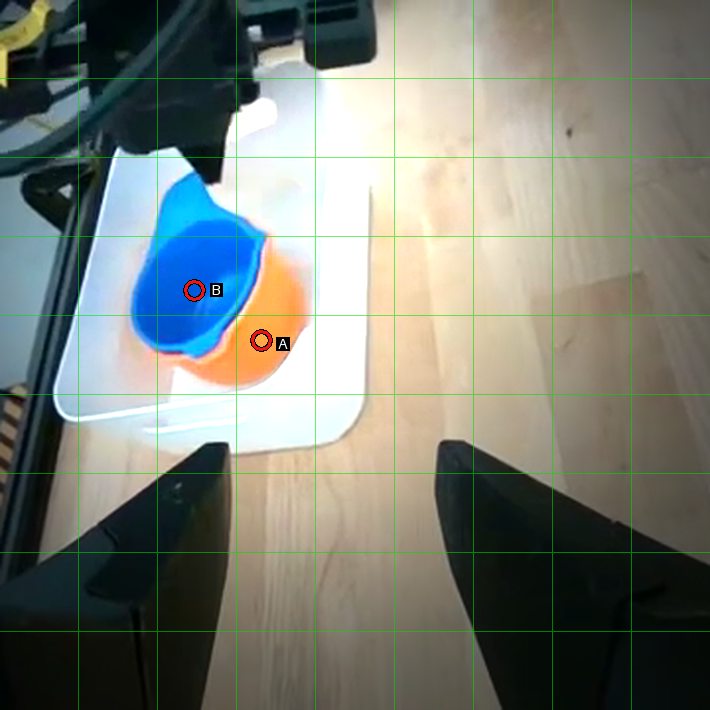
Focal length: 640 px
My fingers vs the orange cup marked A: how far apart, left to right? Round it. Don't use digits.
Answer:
Left two centimetres.
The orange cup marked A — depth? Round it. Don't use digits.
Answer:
Thirty-two centimetres.
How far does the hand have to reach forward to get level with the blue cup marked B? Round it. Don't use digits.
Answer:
Twenty-six centimetres.
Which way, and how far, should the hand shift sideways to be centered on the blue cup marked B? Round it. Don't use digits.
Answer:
Left six centimetres.
